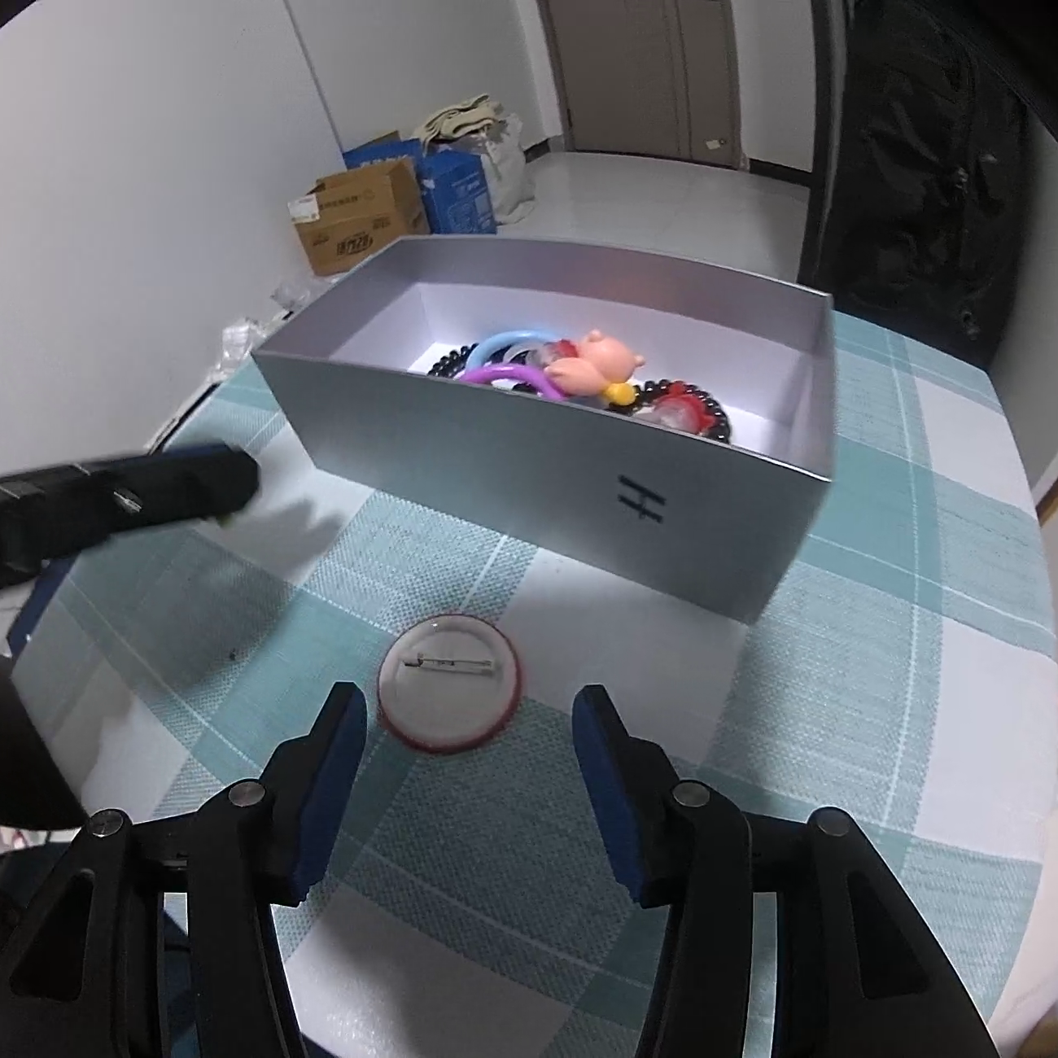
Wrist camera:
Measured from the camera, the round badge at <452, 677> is 0.14 meters away.
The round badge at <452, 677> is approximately 0.04 meters in width.
